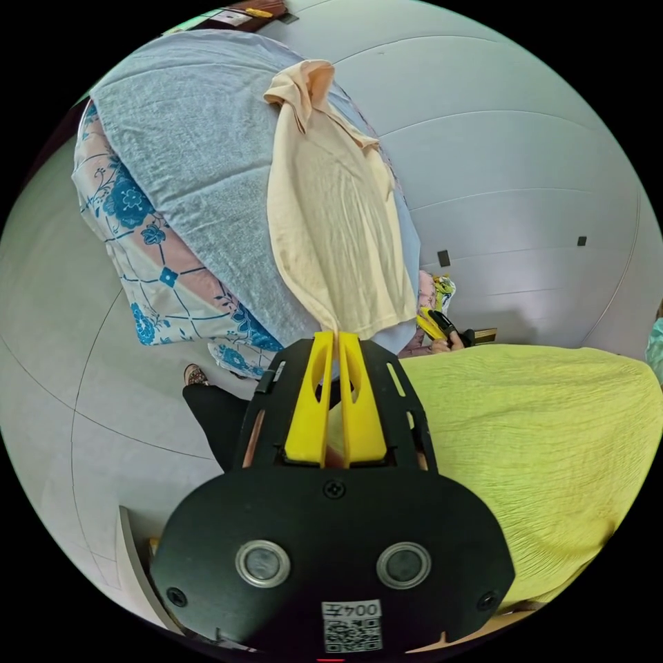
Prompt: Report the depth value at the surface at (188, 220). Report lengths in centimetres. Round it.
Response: 17 centimeters.

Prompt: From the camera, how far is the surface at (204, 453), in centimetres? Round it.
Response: 121 centimeters.

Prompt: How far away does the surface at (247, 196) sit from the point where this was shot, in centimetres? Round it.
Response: 25 centimeters.

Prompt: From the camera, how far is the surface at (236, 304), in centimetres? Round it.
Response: 25 centimeters.

